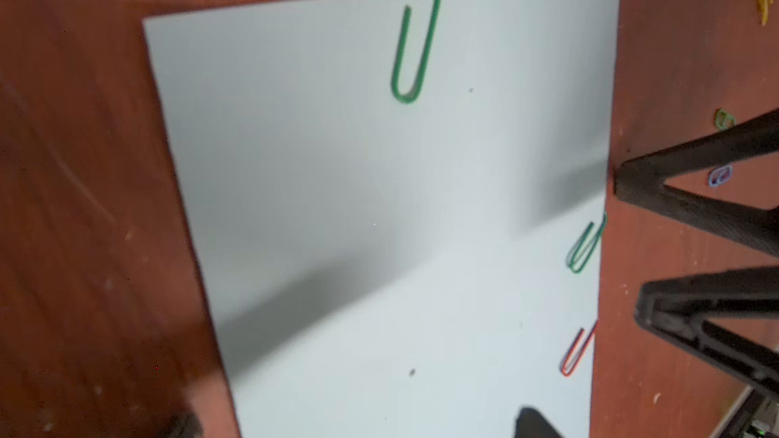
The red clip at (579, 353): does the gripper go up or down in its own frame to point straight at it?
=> Down
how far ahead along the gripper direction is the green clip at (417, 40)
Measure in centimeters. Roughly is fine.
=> 5 cm
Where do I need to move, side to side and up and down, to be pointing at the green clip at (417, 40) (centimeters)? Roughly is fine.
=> Right 1 cm, up 6 cm
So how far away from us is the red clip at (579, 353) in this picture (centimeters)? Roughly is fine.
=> 19 cm
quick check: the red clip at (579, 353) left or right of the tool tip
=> Right
